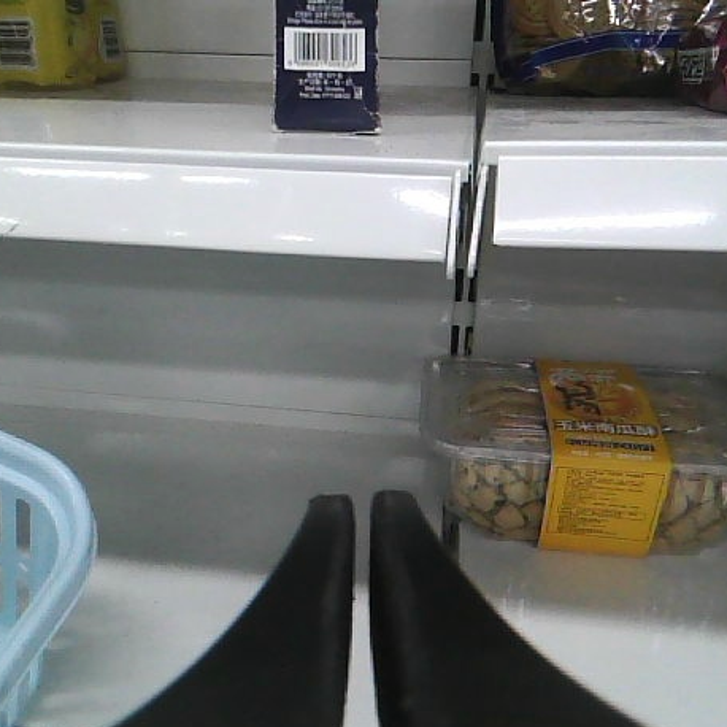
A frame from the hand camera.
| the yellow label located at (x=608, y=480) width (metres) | 0.07 |
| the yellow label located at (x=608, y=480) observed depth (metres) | 0.50 |
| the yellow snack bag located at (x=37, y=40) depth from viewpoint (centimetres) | 49 |
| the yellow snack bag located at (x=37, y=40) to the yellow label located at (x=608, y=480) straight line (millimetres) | 449 |
